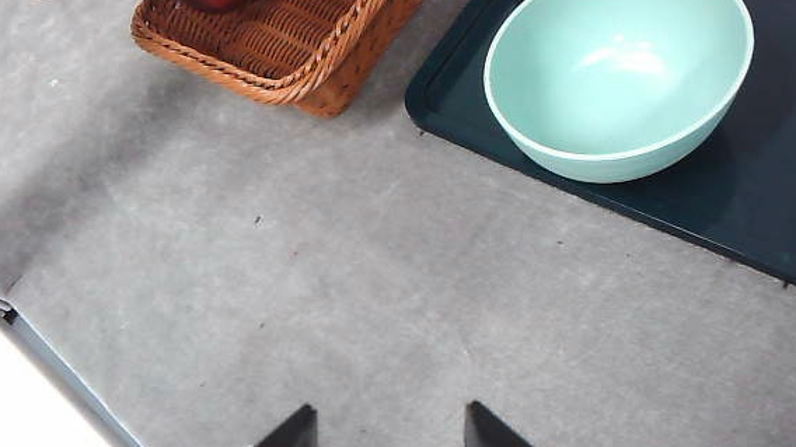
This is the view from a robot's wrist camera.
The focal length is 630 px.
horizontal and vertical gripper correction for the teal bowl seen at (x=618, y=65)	128mm to the right; 52mm up
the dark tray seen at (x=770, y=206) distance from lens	300mm
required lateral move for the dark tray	right
